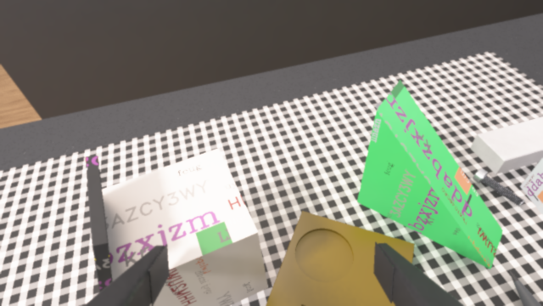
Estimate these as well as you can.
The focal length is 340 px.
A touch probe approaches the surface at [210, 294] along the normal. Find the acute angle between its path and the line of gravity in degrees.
90°
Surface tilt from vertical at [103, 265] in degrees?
0°
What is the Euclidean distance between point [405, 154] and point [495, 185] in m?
0.124 m
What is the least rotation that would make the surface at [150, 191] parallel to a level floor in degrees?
0°
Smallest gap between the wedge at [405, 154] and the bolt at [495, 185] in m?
0.028 m
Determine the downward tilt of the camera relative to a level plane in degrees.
47°
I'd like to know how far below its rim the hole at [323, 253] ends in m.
0.003 m
